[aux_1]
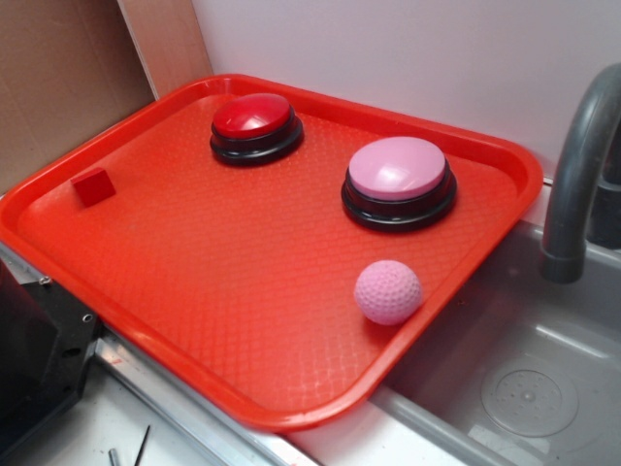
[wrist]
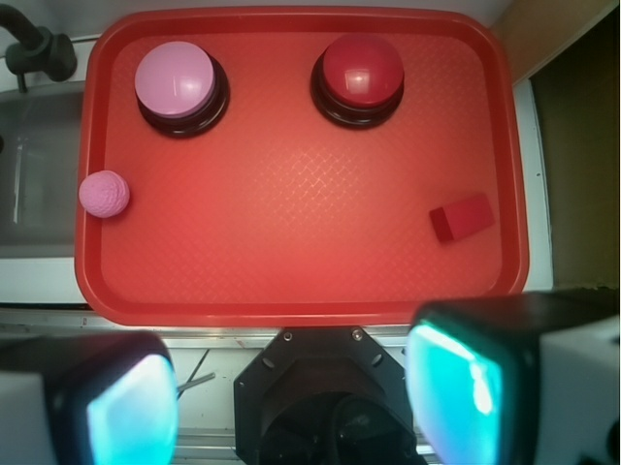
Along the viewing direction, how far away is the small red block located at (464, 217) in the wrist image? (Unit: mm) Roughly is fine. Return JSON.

{"estimate_mm": 302}

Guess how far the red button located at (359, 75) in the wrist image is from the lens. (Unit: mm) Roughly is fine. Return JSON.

{"estimate_mm": 287}

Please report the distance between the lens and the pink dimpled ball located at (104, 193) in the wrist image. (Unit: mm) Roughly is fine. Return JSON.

{"estimate_mm": 286}

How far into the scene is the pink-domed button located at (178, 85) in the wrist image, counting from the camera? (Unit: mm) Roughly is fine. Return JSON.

{"estimate_mm": 286}

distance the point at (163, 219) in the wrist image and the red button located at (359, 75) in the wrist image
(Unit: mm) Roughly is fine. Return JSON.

{"estimate_mm": 230}

